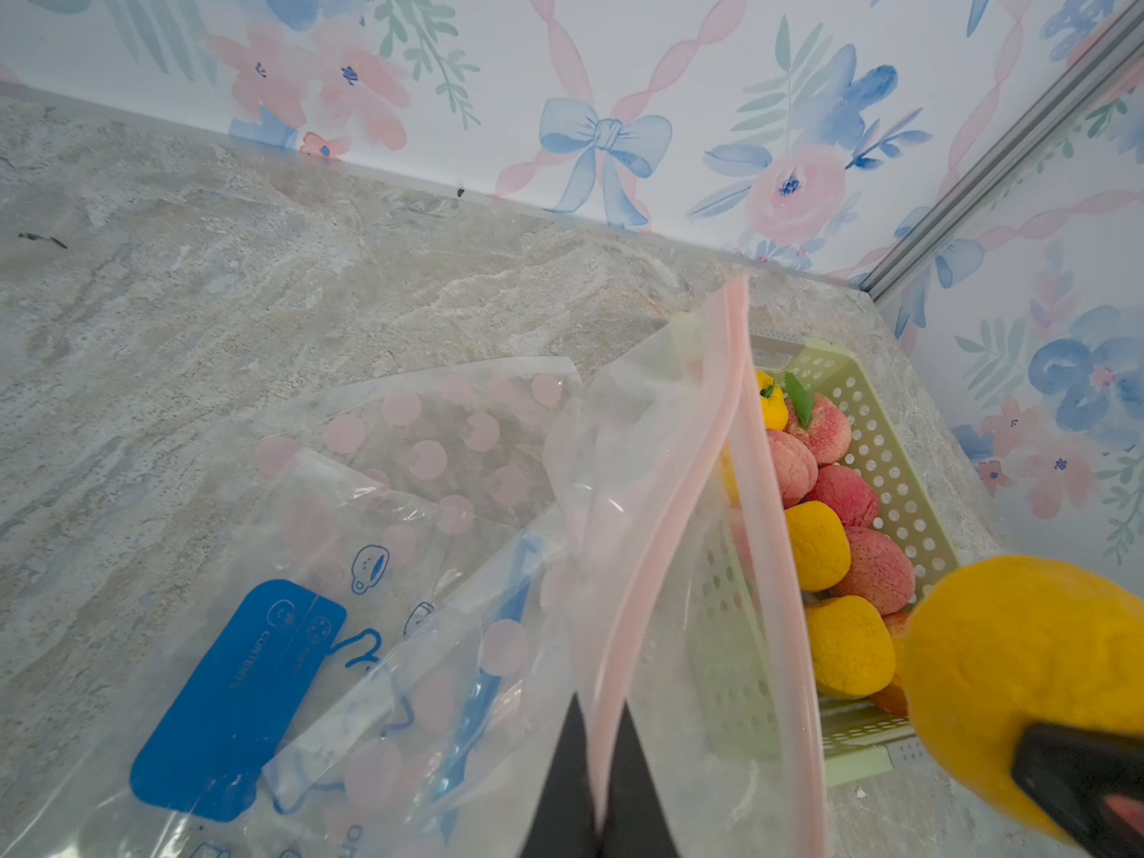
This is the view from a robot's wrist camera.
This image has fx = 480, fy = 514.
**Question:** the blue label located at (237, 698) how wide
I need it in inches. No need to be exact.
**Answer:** 2 inches or so.

